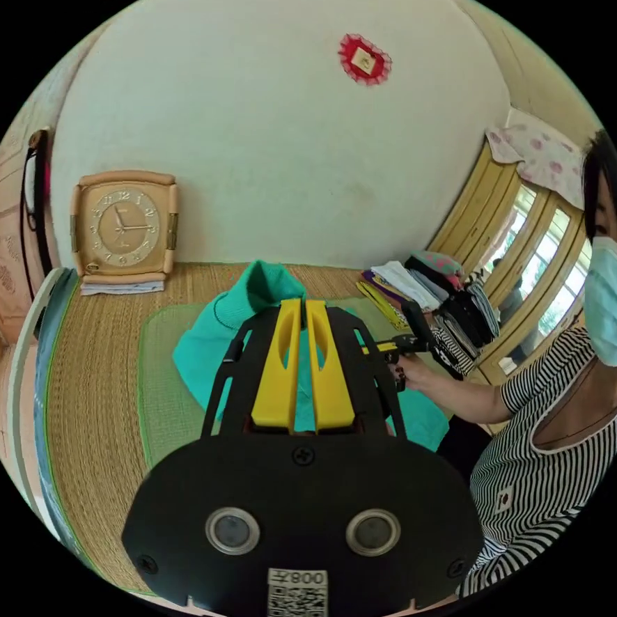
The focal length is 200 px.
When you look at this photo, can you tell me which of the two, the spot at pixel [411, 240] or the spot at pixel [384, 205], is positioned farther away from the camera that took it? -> spot at pixel [411, 240]
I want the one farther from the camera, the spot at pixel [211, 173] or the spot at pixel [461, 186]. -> spot at pixel [461, 186]
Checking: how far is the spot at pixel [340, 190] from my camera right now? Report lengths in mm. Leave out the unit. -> 917
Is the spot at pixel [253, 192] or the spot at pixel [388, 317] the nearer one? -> spot at pixel [253, 192]
